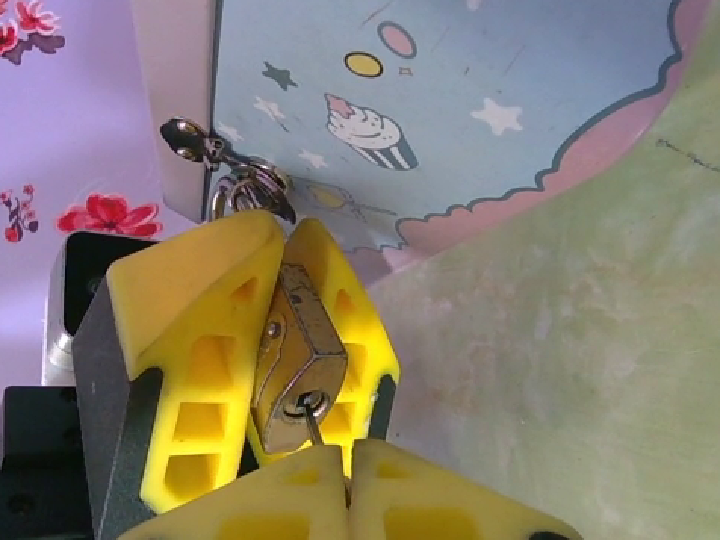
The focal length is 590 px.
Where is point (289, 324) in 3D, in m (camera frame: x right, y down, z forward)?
(-0.013, 0.010, 0.112)

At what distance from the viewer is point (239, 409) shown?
0.117 m

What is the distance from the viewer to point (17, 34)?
69.3 centimetres

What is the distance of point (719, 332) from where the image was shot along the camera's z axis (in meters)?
0.138

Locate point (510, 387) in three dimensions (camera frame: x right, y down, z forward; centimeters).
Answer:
(5.7, 4.5, 22.9)

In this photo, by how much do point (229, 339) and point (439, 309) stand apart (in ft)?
0.625

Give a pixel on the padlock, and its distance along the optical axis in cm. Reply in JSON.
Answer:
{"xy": [295, 359], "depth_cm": 10.9}

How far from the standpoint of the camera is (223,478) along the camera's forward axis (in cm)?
11.8

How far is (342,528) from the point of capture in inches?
2.65

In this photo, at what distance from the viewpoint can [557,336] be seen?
0.653 feet

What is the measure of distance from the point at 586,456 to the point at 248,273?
0.422 feet

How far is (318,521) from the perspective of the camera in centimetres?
6.9

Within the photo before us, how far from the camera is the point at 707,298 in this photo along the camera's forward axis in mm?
141

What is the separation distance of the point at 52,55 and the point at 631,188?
748mm

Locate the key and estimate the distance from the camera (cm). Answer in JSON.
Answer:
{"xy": [310, 422], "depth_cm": 11.7}

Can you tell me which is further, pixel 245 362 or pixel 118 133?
pixel 118 133

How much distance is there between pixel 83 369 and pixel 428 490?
0.092m

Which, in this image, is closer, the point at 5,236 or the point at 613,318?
the point at 613,318

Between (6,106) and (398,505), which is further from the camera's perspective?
(6,106)
